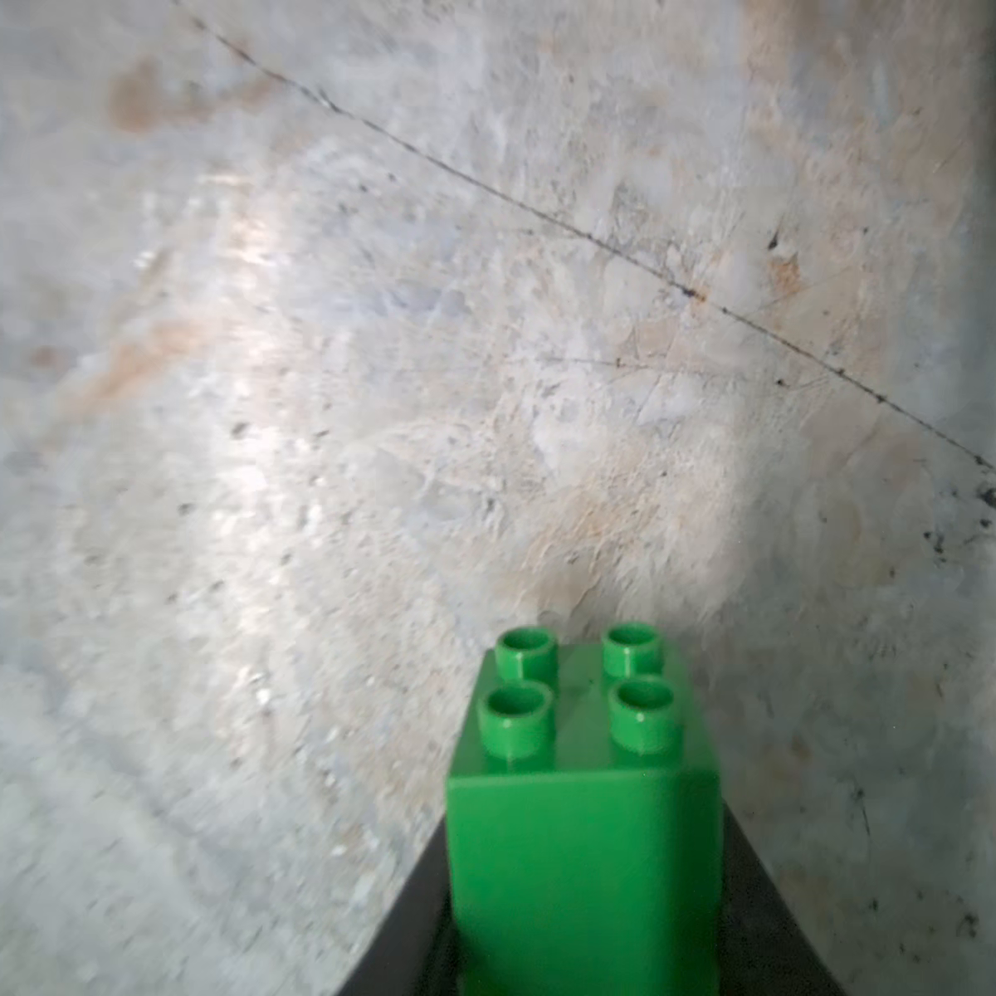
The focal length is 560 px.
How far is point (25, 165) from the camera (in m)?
0.10
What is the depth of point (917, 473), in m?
0.12
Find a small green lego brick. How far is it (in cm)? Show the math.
Position in the image: (583, 812)
Endpoints: (446, 809), (723, 809)
Size in pixels = 723 - 446 = 277 px
Physical size ≈ 3.3 cm
Distance from the camera = focal length × physical size / size in pixels = 560 × 3.3 / 277 = 6.7 cm
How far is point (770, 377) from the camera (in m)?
0.12
